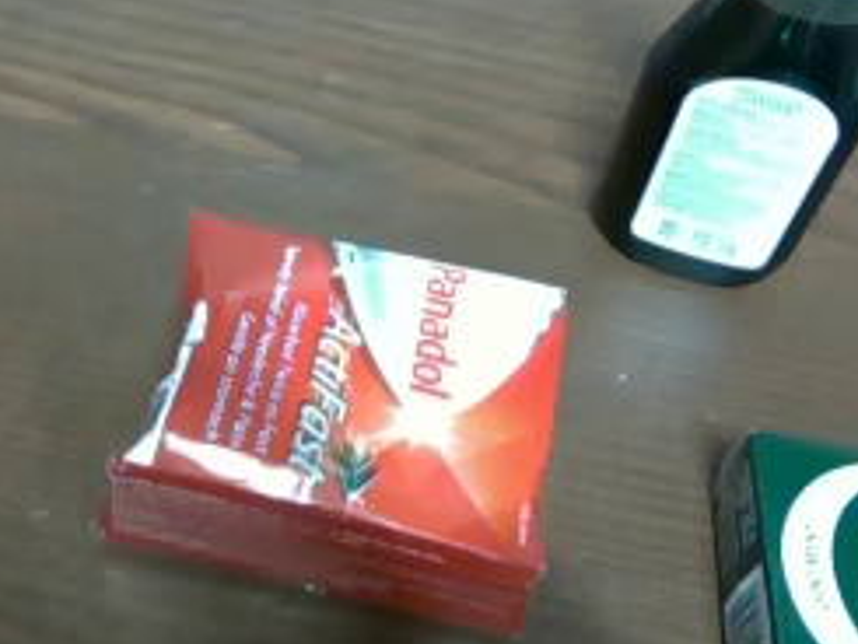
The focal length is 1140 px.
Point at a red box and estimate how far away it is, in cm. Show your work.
Location: (337, 463)
Endpoints: (170, 377), (545, 465)
Size in pixels = sqrt((545 - 170)^2 + (465 - 377)^2) = 385 px
Physical size ≈ 7.5 cm
Depth = focal length * physical size / size in pixels = 1140 * 7.5 / 385 = 22.2 cm
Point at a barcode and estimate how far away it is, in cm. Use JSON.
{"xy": [747, 600], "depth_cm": 22.4}
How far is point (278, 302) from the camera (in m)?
0.236
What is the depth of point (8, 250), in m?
0.284
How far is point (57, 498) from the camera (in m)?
0.241
